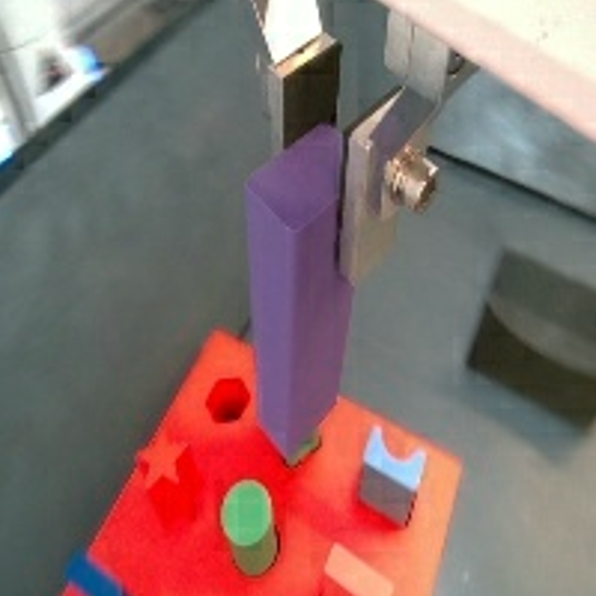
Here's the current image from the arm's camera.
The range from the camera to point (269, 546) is 307 mm.
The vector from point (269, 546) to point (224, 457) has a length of 79 mm.
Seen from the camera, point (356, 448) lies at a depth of 369 mm.
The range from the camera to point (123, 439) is 398 mm.
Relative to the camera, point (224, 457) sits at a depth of 368 mm.
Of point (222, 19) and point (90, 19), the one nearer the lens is point (222, 19).
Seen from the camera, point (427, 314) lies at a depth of 495 mm.
